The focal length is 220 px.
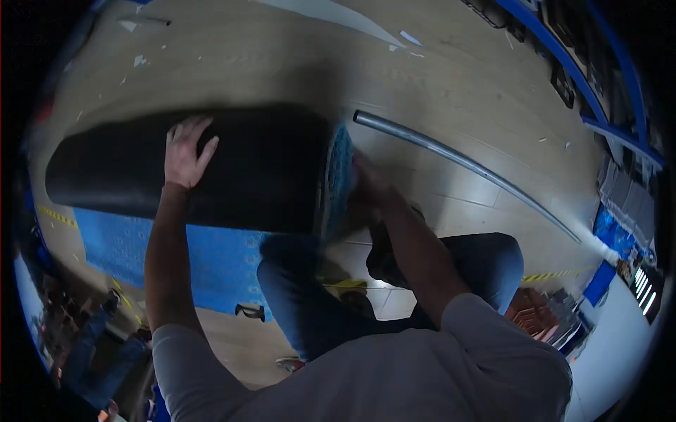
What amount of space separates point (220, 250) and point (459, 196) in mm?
840

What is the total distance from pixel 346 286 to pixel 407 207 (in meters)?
0.459

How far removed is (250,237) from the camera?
0.632 meters

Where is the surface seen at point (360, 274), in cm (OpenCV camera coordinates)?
(6.4, 18.9, 74.1)

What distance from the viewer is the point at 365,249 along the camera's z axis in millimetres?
686

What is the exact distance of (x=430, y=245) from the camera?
0.356m

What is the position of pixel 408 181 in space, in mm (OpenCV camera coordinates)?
(197, -117, 614)

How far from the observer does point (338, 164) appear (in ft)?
1.148

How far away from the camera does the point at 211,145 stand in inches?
12.10

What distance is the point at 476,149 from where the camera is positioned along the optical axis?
528 mm

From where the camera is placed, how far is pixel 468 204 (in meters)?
0.655

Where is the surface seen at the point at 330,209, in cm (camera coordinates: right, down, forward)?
(-2.1, -2.0, 37.3)

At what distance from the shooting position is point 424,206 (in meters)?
0.632

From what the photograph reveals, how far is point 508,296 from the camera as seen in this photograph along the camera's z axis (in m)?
0.270
